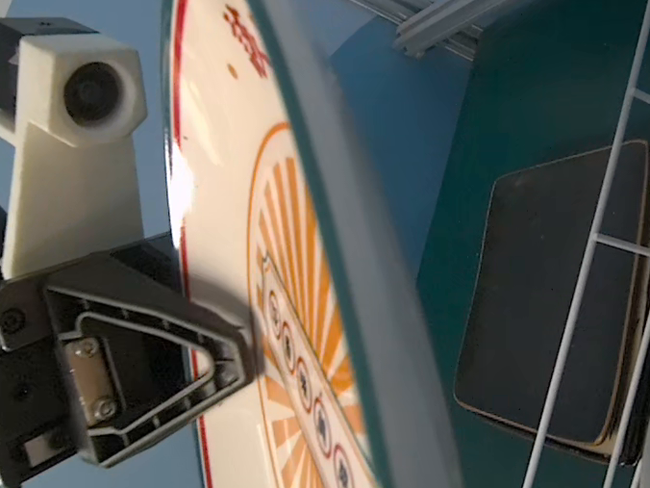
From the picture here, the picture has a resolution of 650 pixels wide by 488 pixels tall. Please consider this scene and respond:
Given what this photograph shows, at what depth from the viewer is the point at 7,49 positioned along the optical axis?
0.232 meters

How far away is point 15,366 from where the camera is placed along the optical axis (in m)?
0.244

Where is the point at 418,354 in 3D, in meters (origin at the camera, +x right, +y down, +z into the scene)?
(0.012, 0.012, 0.076)

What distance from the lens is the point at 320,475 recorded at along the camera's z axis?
0.166 m

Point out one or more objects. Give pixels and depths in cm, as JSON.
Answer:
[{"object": "plate", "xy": [313, 403], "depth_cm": 16.6}]

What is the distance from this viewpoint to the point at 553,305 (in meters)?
0.472

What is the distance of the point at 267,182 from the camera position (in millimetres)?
171

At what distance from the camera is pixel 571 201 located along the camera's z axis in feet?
1.568

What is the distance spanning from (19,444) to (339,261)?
20.4cm

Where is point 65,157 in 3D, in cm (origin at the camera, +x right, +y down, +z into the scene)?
(-8.4, -2.7, 23.9)

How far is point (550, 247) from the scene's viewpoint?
0.493 meters

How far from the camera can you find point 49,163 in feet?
0.774

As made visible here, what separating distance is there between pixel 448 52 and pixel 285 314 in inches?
30.36

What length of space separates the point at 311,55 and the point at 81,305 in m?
0.173
